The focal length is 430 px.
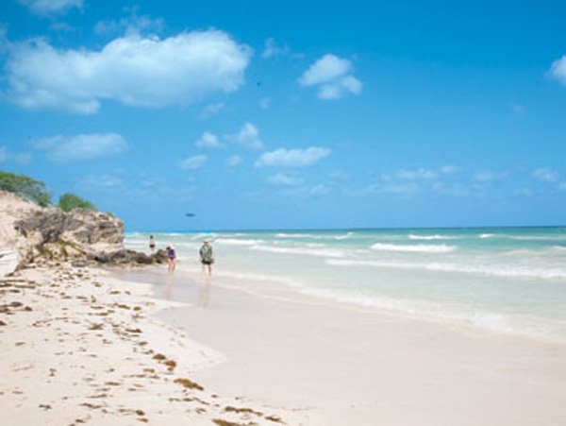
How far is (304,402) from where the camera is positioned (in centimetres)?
508

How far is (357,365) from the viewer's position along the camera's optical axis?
6.76m

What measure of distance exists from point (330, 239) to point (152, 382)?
60692 mm

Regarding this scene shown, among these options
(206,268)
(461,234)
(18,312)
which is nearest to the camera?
(18,312)

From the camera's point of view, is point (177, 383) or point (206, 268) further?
point (206, 268)

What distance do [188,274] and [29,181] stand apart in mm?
26332

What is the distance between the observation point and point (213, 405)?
4.63 meters

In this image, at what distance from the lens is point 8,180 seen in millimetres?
37062

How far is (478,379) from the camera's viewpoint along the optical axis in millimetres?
6148

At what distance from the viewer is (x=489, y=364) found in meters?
6.88

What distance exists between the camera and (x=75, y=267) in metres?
19.6

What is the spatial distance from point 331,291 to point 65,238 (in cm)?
1513

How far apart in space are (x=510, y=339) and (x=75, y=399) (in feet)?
25.4

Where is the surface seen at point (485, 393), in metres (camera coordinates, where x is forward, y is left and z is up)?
(5.59, -2.65, -2.36)

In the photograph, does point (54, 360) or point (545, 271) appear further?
point (545, 271)

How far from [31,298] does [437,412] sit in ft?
30.2

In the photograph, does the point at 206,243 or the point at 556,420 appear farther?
the point at 206,243

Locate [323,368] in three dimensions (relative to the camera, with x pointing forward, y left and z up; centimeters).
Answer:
(650, -61, -237)

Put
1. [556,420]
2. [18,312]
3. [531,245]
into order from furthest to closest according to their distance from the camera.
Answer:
1. [531,245]
2. [18,312]
3. [556,420]

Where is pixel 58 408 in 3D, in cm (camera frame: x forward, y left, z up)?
(383, 202, -175)

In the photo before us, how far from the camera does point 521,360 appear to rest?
278 inches

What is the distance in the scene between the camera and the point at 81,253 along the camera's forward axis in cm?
2225

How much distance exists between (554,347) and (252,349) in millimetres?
5461
